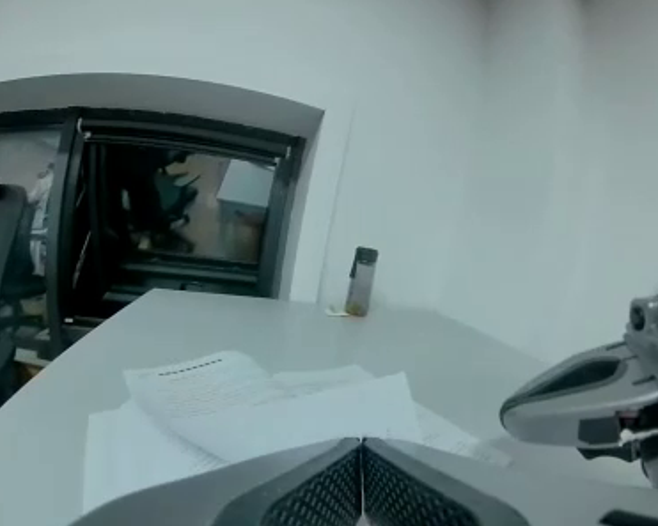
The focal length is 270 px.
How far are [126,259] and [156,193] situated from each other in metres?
0.366

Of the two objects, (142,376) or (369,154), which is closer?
(142,376)

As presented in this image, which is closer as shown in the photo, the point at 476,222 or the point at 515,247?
the point at 515,247

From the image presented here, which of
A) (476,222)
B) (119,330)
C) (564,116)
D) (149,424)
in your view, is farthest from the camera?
(476,222)

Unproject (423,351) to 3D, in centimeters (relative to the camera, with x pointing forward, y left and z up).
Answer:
(51.3, -19.5, -18.2)

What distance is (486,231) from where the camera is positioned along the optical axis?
2.852 feet

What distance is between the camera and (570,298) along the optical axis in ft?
1.801

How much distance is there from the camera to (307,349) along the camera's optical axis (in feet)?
1.470

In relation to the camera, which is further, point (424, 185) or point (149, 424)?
point (424, 185)

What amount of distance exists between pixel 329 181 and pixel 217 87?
0.450m

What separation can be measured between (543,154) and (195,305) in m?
1.096

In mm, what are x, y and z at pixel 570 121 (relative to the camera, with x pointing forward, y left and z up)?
(619, -722, 483)

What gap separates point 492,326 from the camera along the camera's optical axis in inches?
30.25

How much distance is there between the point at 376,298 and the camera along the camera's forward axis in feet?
3.091

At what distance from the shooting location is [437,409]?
0.291 meters

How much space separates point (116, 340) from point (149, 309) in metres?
0.187

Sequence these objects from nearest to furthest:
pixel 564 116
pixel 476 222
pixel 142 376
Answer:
pixel 142 376, pixel 564 116, pixel 476 222

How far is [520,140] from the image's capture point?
30.94 inches

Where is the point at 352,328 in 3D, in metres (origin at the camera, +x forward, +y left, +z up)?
(0.617, -0.053, -0.154)

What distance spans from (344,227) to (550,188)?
0.661 meters

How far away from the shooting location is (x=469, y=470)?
0.058 m

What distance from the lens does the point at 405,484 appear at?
0.062 meters

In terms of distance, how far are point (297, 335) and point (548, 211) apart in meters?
0.790
